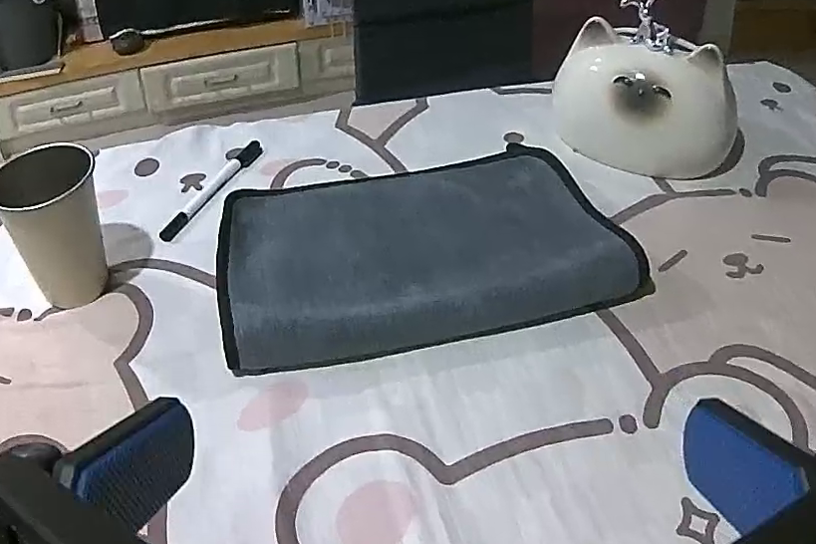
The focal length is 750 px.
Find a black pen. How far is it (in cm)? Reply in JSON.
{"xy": [211, 187], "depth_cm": 62.6}
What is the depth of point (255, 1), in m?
2.13
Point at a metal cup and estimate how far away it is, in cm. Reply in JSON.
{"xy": [50, 221], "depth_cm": 45.5}
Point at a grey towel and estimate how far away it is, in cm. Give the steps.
Location: (415, 255)
Edges: (217, 290), (615, 223)
Apparent size = √((615 − 217)² + (290 − 223)²) = 404 px
Real size ≈ 29.9 cm
Depth = focal length × real size / apparent size = 750 × 29.9 / 404 = 55.5 cm
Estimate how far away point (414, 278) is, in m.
0.52
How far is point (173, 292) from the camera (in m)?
0.53
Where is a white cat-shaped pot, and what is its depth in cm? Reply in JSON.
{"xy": [650, 109], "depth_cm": 61.7}
